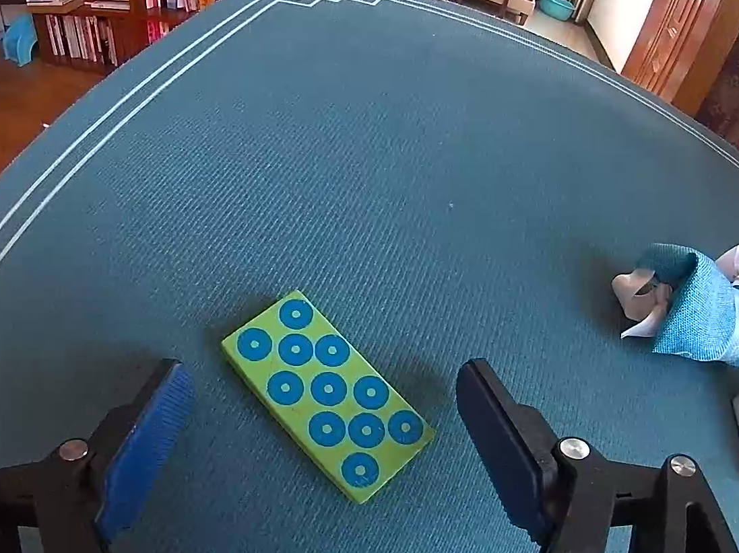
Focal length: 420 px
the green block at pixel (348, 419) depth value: 10 cm
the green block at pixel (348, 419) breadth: 3 cm
